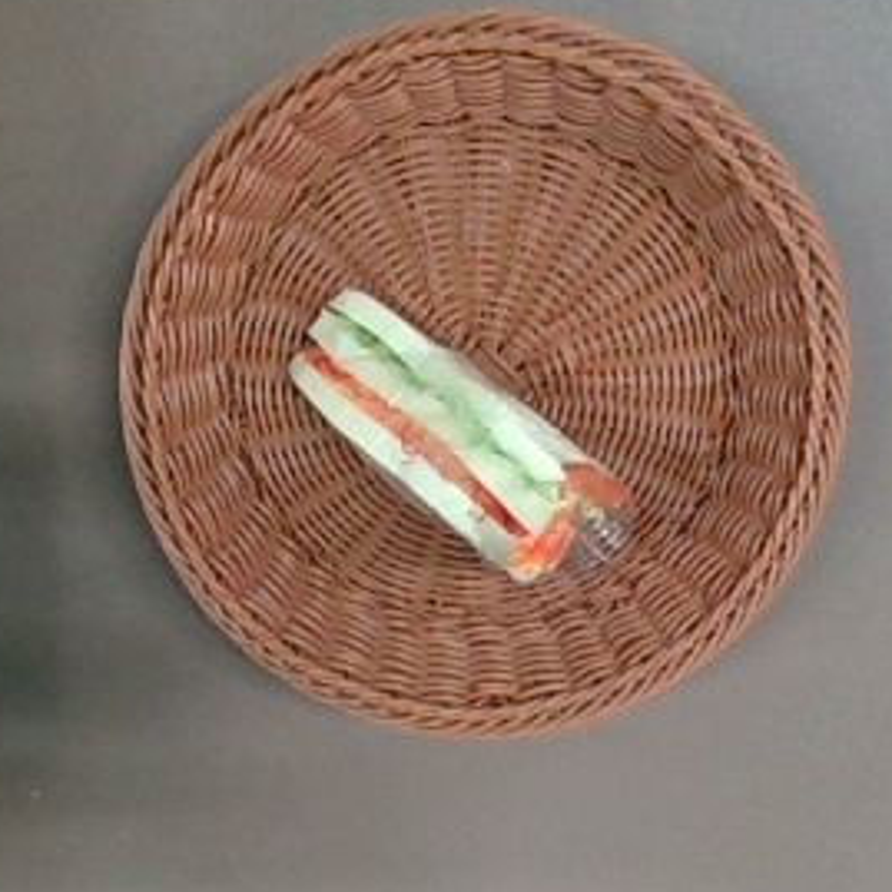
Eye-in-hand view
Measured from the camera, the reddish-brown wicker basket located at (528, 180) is 20.8 in away.
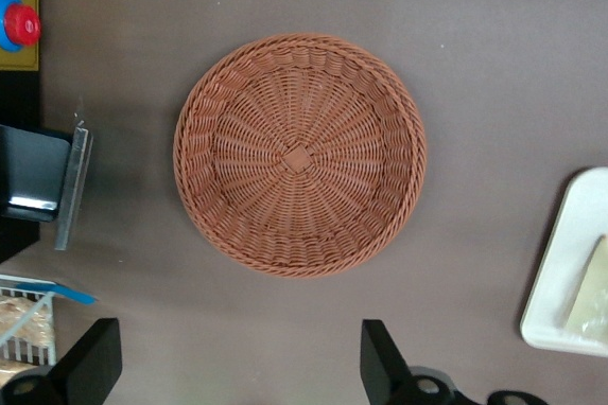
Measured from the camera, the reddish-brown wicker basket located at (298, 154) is 20.3 in away.
